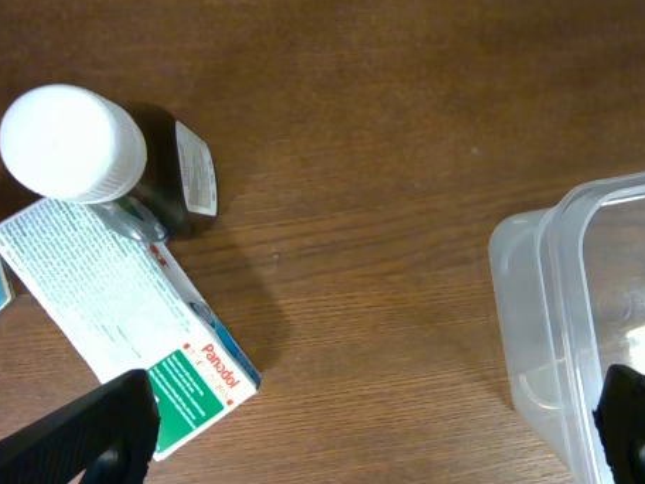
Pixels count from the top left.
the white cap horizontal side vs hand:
left
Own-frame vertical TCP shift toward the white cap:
up
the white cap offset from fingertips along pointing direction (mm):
44
